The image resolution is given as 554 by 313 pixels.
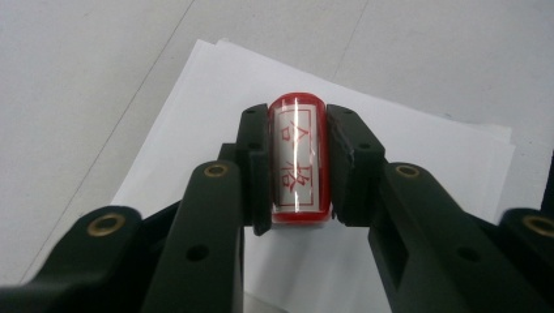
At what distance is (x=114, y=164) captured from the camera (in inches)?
5.48

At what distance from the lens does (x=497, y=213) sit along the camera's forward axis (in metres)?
0.126

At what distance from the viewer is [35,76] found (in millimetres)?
153

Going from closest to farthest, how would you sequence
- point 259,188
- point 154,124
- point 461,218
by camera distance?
point 461,218 < point 259,188 < point 154,124

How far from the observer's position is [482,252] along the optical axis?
54 millimetres

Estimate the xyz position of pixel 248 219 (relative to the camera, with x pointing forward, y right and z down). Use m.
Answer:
(0.090, -0.009, 0.020)

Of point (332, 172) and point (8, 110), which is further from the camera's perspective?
point (8, 110)

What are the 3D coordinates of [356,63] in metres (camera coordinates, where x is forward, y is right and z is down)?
(0.148, 0.041, -0.049)

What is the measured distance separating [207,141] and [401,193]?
3.69 inches

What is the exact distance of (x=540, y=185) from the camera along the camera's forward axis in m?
0.129

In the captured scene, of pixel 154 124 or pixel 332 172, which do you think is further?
pixel 154 124

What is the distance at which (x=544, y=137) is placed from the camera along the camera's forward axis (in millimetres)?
135

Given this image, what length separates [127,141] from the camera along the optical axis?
0.465ft

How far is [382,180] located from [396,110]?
0.070 meters

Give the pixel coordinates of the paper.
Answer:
[418,162]

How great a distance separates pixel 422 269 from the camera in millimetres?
57

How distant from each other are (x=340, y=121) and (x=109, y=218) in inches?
2.94

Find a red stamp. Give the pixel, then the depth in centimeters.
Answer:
(299, 159), 10.2 centimeters

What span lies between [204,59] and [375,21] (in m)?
0.095
